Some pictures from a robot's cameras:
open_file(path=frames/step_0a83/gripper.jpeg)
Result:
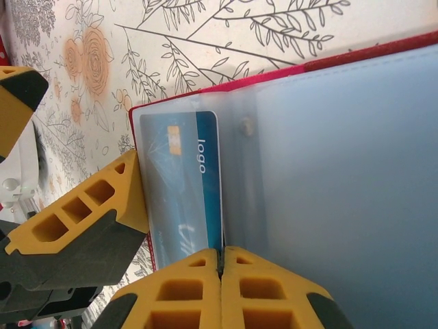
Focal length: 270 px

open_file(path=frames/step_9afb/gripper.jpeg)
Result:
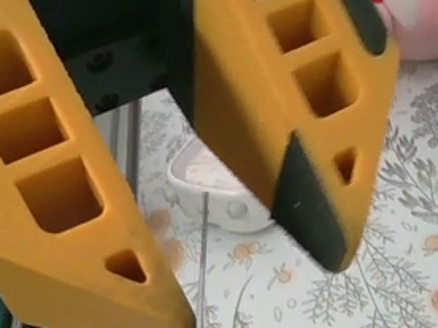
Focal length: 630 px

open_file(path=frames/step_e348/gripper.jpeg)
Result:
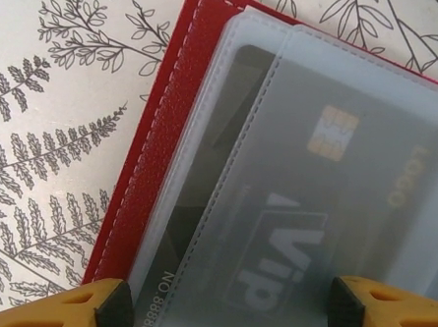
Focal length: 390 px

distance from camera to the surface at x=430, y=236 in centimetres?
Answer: 9.2 cm
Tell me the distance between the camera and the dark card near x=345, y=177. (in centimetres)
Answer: 8.9 cm
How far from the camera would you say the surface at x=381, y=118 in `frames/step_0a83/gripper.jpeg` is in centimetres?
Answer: 6.5 cm
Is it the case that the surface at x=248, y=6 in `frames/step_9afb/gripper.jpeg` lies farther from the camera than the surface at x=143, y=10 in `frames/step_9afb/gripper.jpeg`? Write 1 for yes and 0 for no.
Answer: 0
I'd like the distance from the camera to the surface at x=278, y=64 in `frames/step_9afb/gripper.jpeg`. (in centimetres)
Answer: 11.0 cm
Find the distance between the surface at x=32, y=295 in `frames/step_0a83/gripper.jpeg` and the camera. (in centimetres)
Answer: 10.0 cm
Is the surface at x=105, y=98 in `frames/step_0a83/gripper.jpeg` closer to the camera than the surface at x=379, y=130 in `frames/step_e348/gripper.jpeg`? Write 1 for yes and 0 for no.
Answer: 0
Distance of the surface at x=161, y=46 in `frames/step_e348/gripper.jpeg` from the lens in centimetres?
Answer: 9.6 cm
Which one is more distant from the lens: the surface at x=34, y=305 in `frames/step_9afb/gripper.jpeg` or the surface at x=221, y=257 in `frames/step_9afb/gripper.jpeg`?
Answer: the surface at x=221, y=257 in `frames/step_9afb/gripper.jpeg`
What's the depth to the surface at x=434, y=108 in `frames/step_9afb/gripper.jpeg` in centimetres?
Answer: 48.2 cm
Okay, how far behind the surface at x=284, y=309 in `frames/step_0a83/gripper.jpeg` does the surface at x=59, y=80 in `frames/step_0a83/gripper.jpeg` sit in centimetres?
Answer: 17.2 cm
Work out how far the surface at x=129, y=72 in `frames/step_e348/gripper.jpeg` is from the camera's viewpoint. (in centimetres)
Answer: 9.8 cm
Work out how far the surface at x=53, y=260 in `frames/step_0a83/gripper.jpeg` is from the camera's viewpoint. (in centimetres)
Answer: 9.8 cm
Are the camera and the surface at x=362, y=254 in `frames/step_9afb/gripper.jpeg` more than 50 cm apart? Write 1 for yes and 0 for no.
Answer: 0
